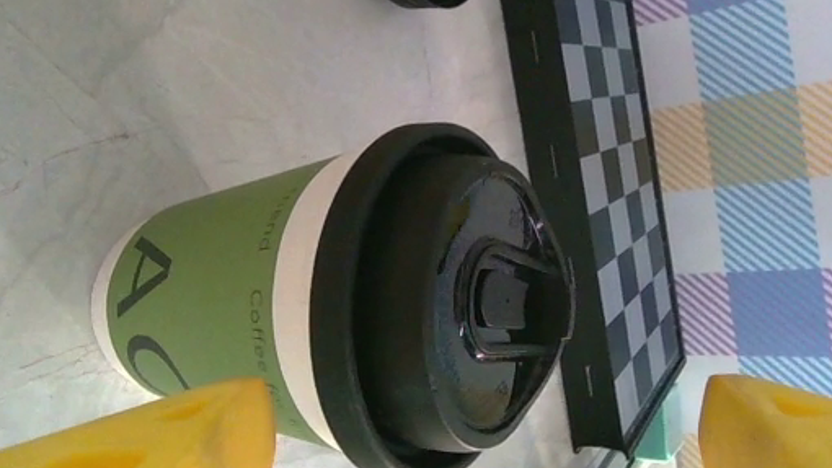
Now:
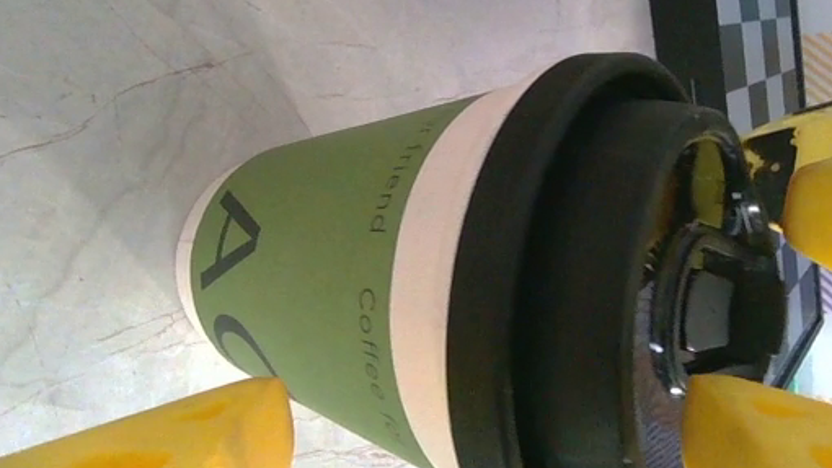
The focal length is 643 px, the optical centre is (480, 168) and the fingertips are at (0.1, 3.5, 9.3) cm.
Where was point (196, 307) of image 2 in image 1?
[111, 334]
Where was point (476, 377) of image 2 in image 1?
[329, 344]
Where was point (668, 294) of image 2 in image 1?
[464, 285]
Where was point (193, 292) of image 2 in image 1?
[108, 322]
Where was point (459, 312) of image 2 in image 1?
[317, 298]
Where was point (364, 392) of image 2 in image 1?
[254, 369]
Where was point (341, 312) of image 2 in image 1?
[236, 313]
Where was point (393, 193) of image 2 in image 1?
[276, 222]
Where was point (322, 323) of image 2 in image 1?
[221, 322]
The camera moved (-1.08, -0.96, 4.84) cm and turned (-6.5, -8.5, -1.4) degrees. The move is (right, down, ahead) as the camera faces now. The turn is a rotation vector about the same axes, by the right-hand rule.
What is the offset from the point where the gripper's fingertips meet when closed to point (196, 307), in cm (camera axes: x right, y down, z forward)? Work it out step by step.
Same point in image 1: (111, 334)
Lens distortion: small
Corrected for the turn = (111, 334) rotated by (6.5, 8.5, 1.4) degrees = (232, 242)
Shift in y = 242 − 307 = -65 px
Pixels from centre = 242 − 168 = 74 px
Depth = (focal length × move down − pixels from centre × move ahead) / shift = (643 × (-0.96) − 74 × 4.84) / (-65) = (-617.28 − 358.16) / (-65) = -975.44 / (-65) = 15.0 cm
Right of the camera = (x − centre x) × depth / focal length = (196 − 480) × 15.0 / 643 = -6.6 cm
Down from the camera = (y − centre y) × depth / focal length = (307 − 168) × 15.0 / 643 = 3.2 cm
Offset = (right, down, depth) − fingertips = (-6.6, 3.2, 15.0) − (0.1, 3.5, 9.3) = (-6.7, -0.3, 5.7) cm
Between the fingers? no
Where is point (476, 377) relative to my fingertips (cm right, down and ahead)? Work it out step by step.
Same point in image 1: (329, 344)
Lens distortion: small
Corrected for the turn = (329, 344) rotated by (6.5, 8.5, 1.4) degrees = (426, 262)
Shift in y = 262 − 377 = -115 px
Pixels from centre = 262 − 168 = 94 px
Depth = (focal length × move down − pixels from centre × move ahead) / shift = (643 × (-0.96) − 94 × 4.84) / (-115) = (-617.28 − 454.96) / (-115) = -1072.24 / (-115) = 9.3 cm
Right of the camera = (x − centre x) × depth / focal length = (476 − 480) × 9.3 / 643 = -0.1 cm
Down from the camera = (y − centre y) × depth / focal length = (377 − 168) × 9.3 / 643 = 3.0 cm
Offset = (right, down, depth) − fingertips = (-0.1, 3.0, 9.3) − (0.1, 3.5, 9.3) = (-0.2, -0.5, 0.0) cm
Between the fingers? yes
